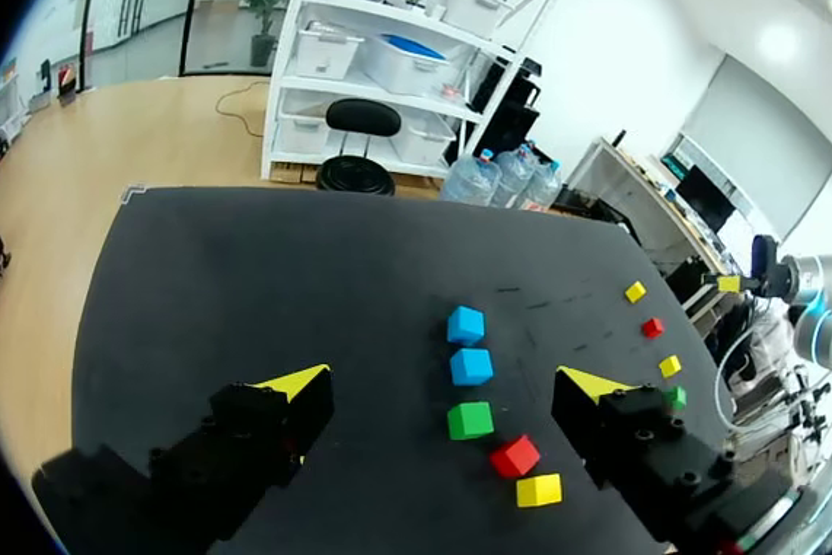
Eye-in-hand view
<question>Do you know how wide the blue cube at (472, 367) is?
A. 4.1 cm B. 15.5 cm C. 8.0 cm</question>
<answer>A</answer>
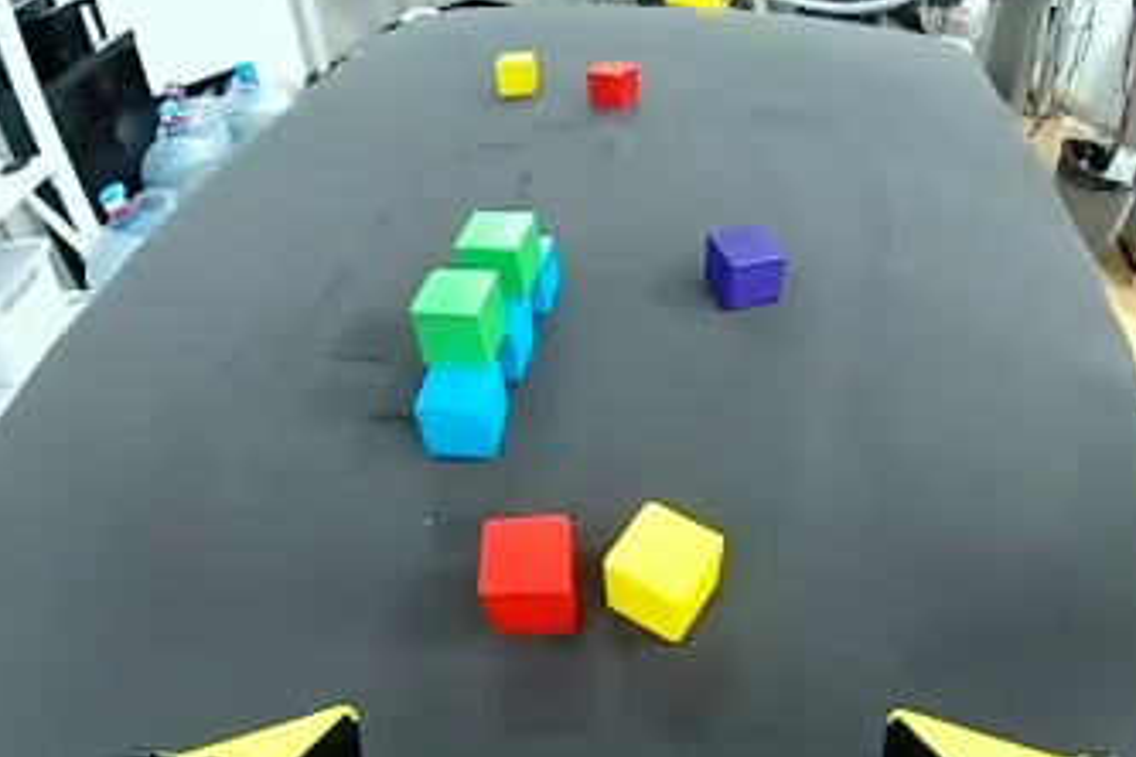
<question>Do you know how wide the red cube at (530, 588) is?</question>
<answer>3.2 cm.</answer>
